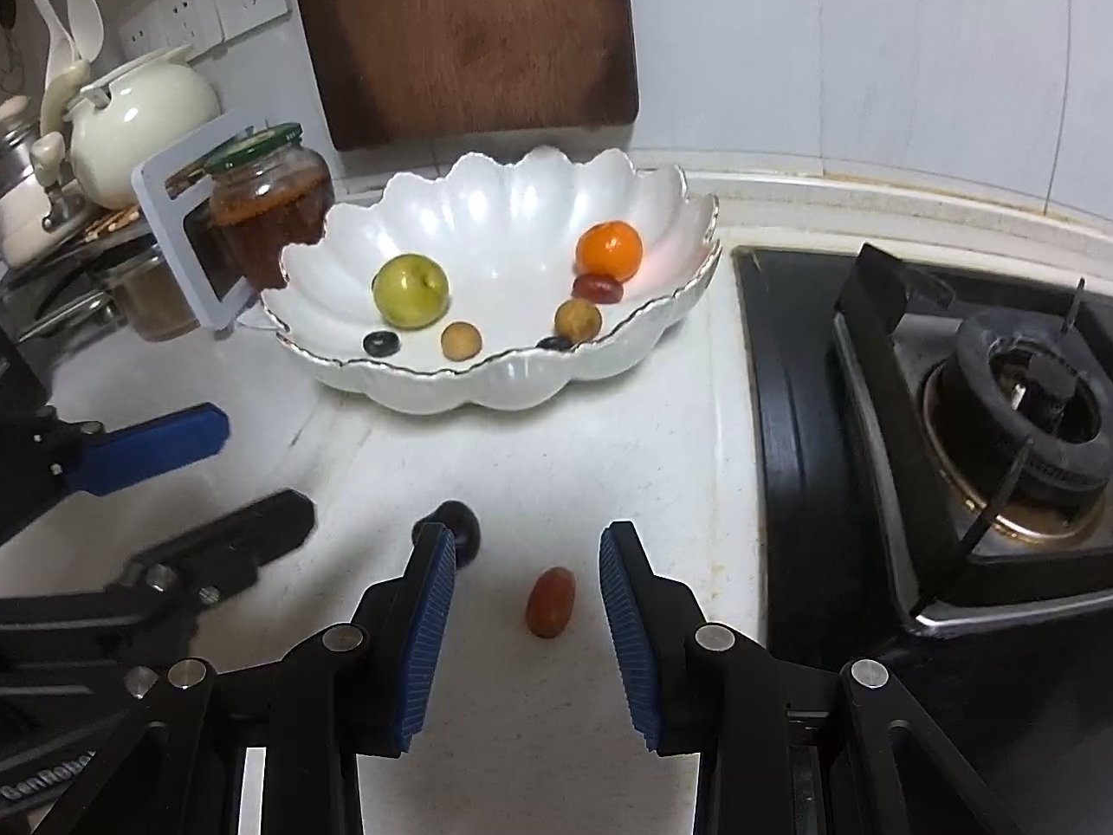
I'm about to grab the green fruit at (410, 288). How wide is it? 4.7 cm
Range to the green fruit at (410, 288)? 31.8 cm
How far away from the viewer does the white scalloped dish sit? 41.6 cm
Between the green fruit at (410, 288) and the white scalloped dish at (501, 229), how far is it? 13.0 cm
